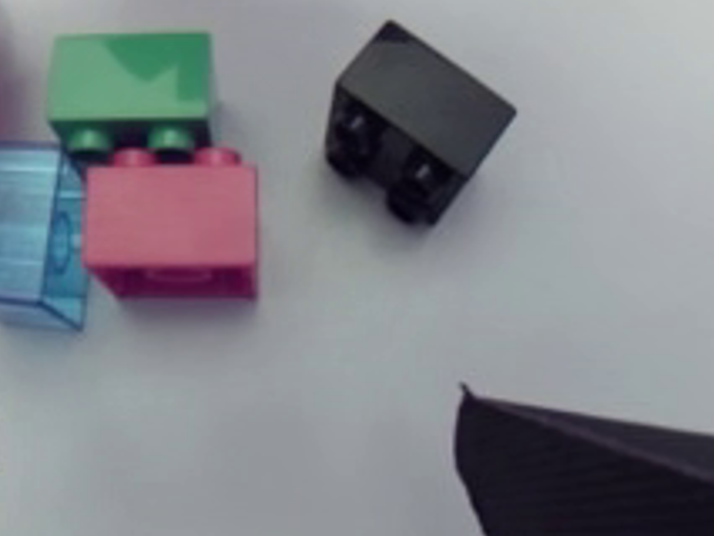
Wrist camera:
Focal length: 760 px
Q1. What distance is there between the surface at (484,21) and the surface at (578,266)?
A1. around 65 mm

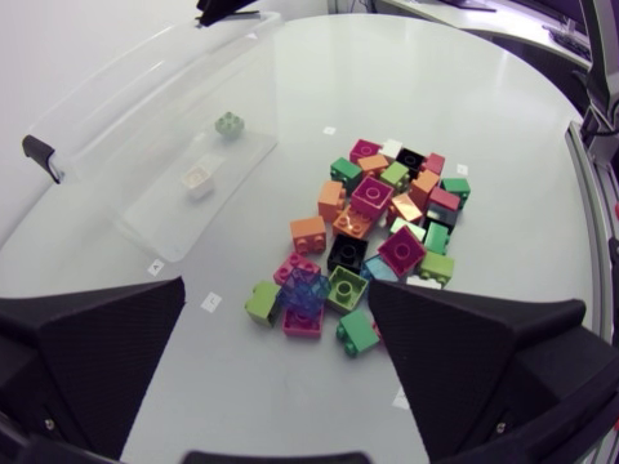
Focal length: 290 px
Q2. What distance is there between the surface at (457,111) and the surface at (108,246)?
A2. around 568 mm

